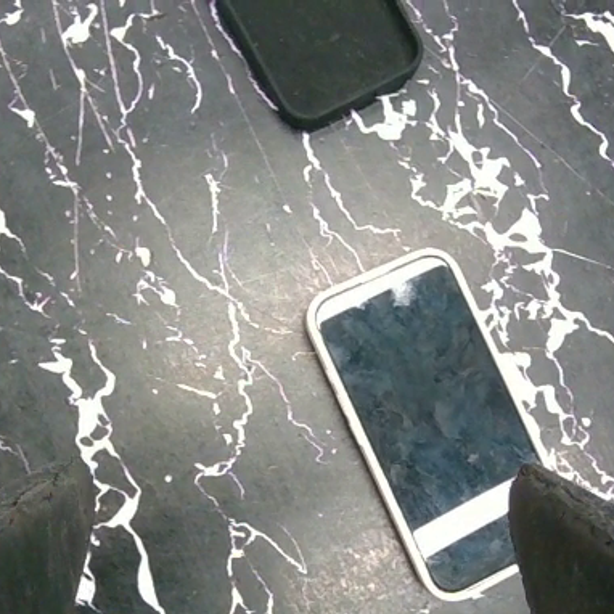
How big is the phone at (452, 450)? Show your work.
Actual size ≈ 15.2 cm
Endpoints: (370, 272), (510, 574)
Size in pixels = √((510 - 370)² + (574 - 272)²) = 333 px
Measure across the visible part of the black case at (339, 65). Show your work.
Actual size ≈ 8.1 cm
Endpoints: (249, 65), (417, 65)
Size in pixels = 417 - 249 = 168 px
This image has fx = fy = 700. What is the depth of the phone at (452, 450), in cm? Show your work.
Distance = focal length × actual size / size in pixels = 700 × 15.2 / 333 = 32.0 cm
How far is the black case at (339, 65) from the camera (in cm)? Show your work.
Distance = focal length × actual size / size in pixels = 700 × 8.1 / 168 = 33.8 cm
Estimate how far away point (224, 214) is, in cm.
32.1
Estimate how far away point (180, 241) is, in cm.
31.8
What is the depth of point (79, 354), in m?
0.309
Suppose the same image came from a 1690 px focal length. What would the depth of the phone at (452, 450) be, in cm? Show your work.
Distance = focal length × actual size / size in pixels = 1690 × 15.2 / 333 = 77.1 cm
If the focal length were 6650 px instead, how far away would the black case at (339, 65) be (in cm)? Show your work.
Distance = focal length × actual size / size in pixels = 6650 × 8.1 / 168 = 320.6 cm
